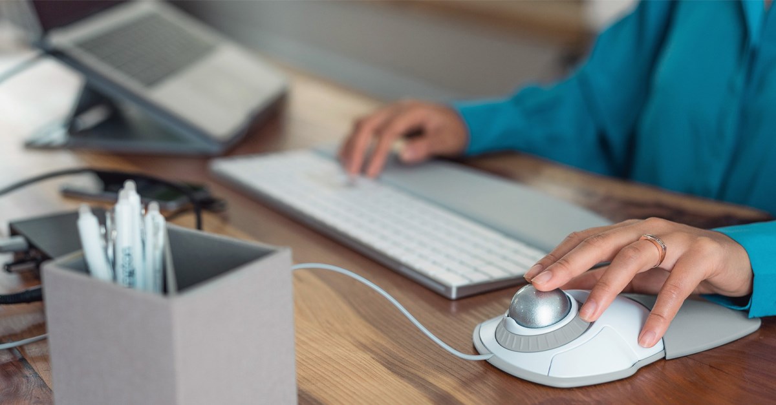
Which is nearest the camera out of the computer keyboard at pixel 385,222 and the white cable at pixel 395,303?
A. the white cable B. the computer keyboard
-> A.
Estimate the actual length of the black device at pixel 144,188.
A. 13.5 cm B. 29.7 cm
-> A.
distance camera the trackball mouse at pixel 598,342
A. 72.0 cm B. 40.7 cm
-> A.
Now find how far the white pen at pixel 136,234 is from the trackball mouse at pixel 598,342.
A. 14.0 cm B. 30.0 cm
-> B.
